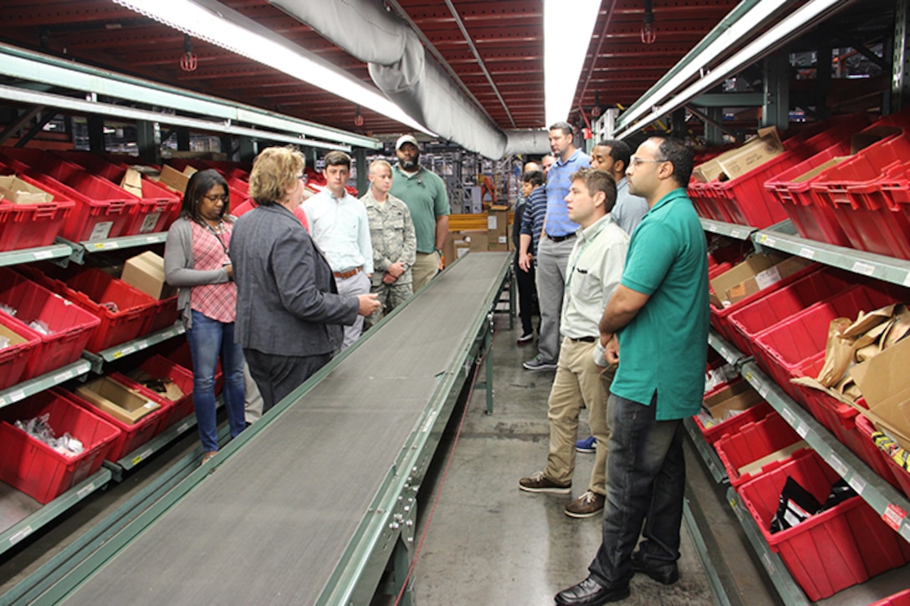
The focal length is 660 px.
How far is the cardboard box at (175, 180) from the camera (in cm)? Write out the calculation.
Opposite edges: (161, 167), (187, 183)
True size ≈ 19.4 cm
Size in pixels = √((187 - 161)² + (183 - 167)²) = 31 px
Depth = focal length × true size / size in pixels = 660 × 19.4 / 31 = 413.0 cm
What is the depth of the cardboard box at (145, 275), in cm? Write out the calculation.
Opposite edges: (141, 253), (159, 299)
True size ≈ 28.1 cm
Size in pixels = √((159 - 141)² + (299 - 253)²) = 49 px
Depth = focal length × true size / size in pixels = 660 × 28.1 / 49 = 378.5 cm
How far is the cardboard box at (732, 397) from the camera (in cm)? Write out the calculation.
Opposite edges: (703, 410), (750, 386)
True size ≈ 27.6 cm
Size in pixels = √((750 - 703)² + (410 - 386)²) = 53 px
Depth = focal length × true size / size in pixels = 660 × 27.6 / 53 = 343.7 cm
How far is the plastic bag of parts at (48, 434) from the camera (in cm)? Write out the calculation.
Opposite edges: (17, 420), (76, 454)
True size ≈ 33.3 cm
Size in pixels = √((76 - 17)² + (454 - 420)²) = 68 px
Depth = focal length × true size / size in pixels = 660 × 33.3 / 68 = 323.2 cm
